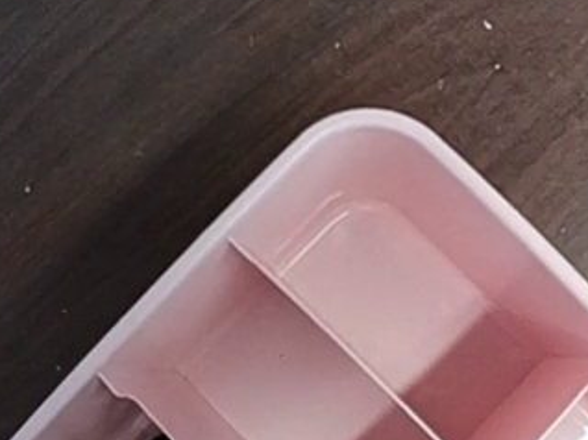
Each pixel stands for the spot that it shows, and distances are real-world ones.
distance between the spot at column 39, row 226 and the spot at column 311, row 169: 15.0 cm
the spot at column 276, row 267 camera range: 25.5 cm
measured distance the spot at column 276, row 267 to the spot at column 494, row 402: 10.7 cm
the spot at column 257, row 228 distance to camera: 19.9 cm
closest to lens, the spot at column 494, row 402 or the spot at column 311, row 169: the spot at column 311, row 169
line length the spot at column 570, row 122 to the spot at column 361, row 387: 15.0 cm
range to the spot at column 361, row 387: 24.7 cm
